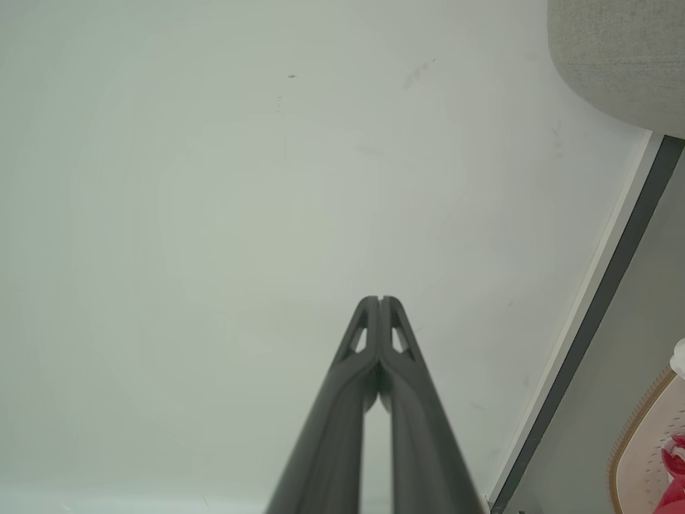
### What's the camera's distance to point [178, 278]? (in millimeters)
629

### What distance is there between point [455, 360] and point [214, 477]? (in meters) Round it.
0.69

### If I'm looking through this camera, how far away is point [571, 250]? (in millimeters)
569

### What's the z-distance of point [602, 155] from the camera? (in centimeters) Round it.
50

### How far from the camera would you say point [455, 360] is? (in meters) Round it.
0.68

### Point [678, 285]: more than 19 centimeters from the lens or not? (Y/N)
Y

